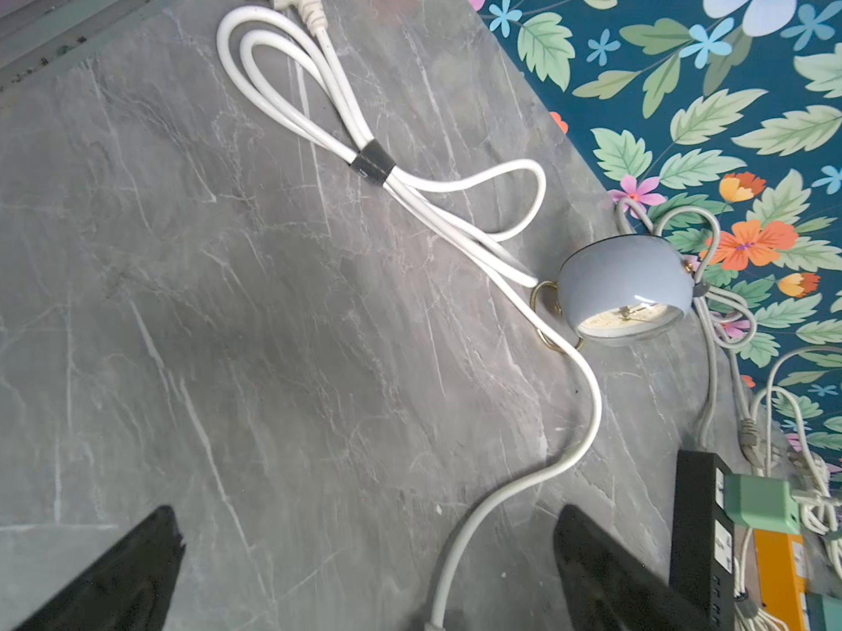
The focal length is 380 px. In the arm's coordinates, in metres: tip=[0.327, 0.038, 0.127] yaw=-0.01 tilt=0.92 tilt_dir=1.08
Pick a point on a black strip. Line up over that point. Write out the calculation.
Black strip: at (375, 164)
Going straight down, the gripper lands at: (253, 485)
Gap right in the picture ≈ 0.054 m
Gap up in the picture ≈ 0.183 m
Picture right, in the arm's axes = (cos(yaw), sin(yaw)) = (cos(-0.01), sin(-0.01)) = (1.000, -0.010)
Picture up, in the arm's axes = (-sin(yaw), cos(yaw)) = (0.010, 1.000)
Move = gap right · picture right + gap up · picture up = 0.054 · (1.000, -0.010) + 0.183 · (0.010, 1.000) = (0.056, 0.182) m
Goal = tip + move = (0.327, 0.038) + (0.056, 0.182) = (0.383, 0.220) m
Length of the move = √(0.056² + 0.182²) = 0.190 m
Lined up before the move (within 0.02 m)? 0.190 ≥ 0.02, so no
